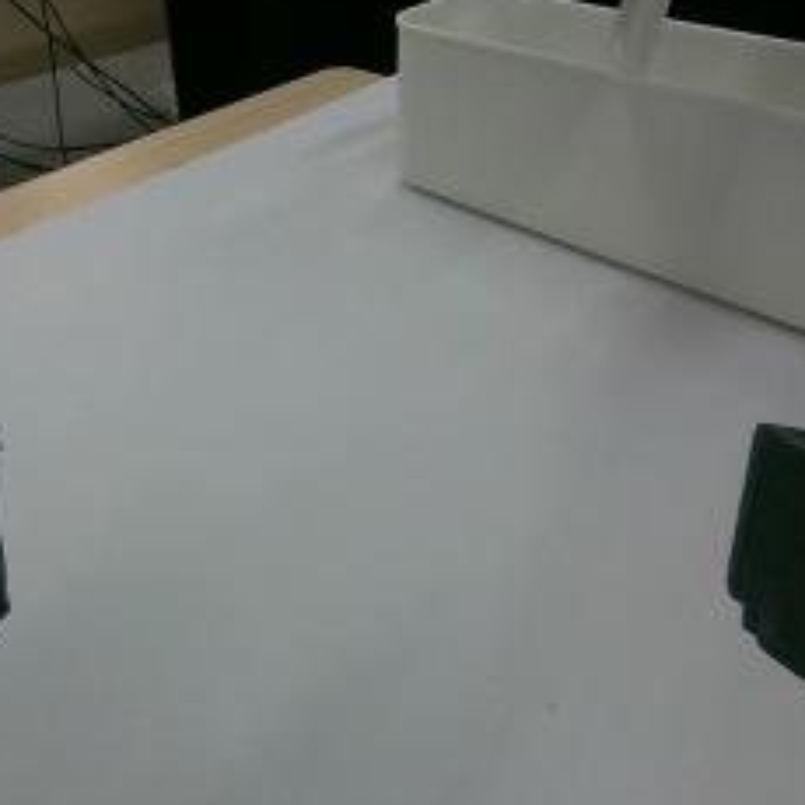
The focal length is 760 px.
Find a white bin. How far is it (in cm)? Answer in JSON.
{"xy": [701, 148], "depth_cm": 32.7}
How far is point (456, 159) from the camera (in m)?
0.418
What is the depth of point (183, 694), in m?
0.219
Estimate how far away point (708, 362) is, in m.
0.334
